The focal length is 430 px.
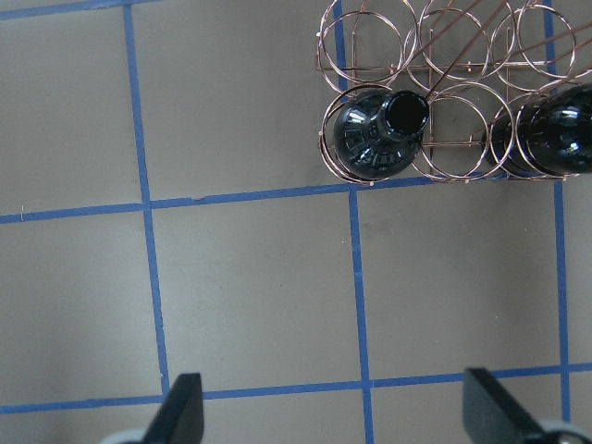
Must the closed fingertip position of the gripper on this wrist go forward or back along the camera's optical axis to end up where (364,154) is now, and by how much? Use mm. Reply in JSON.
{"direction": "forward", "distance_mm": 165}

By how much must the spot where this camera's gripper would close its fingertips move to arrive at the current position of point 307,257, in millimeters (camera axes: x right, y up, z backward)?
(-4, 14, -347)

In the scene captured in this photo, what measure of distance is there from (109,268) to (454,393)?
44.2cm

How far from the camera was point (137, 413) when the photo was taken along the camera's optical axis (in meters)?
0.53

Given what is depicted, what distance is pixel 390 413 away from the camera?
1.701 ft

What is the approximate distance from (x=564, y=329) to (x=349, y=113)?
1.267 feet

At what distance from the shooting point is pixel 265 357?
51.7 centimetres

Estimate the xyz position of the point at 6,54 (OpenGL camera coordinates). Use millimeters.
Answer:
(-346, 194, -497)

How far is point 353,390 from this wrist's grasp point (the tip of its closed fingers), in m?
0.39

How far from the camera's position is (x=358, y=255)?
0.50 m

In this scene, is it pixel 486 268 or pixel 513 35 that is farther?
pixel 486 268

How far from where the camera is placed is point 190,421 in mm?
128

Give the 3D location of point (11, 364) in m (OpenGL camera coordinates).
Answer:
(-0.360, -0.181, -0.527)

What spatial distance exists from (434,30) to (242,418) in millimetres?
511

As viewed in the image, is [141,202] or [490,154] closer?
[490,154]

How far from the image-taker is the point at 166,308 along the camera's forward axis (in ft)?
1.69

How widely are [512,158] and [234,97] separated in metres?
0.30

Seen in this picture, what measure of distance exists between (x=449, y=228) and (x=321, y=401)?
0.851 ft

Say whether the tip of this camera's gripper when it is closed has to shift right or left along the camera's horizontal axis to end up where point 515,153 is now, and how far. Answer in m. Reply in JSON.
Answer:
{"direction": "right", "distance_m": 0.187}

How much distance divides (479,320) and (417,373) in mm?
97

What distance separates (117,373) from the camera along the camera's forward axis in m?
0.52

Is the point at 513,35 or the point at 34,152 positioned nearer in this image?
the point at 513,35

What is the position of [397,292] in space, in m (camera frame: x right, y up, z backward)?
(0.113, -0.087, -0.506)

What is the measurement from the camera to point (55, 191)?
0.51m

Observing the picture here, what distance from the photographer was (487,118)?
1.596ft
